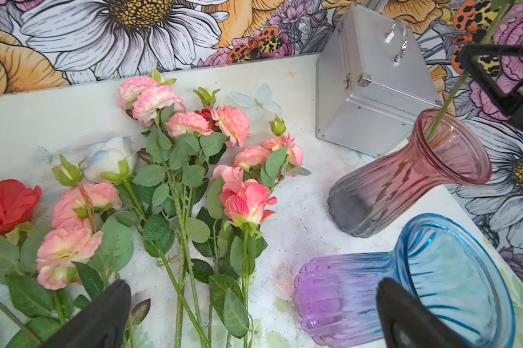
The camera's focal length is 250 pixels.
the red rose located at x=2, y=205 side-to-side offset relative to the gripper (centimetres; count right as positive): -28.6
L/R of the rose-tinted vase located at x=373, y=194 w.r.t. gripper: right
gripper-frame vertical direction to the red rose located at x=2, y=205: down
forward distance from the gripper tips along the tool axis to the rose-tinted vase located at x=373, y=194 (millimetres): 251
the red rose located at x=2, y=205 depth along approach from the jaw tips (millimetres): 166
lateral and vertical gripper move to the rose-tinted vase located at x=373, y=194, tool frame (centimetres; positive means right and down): 17.6, 13.7
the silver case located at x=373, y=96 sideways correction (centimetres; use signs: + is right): 20.2
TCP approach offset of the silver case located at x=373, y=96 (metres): 0.369
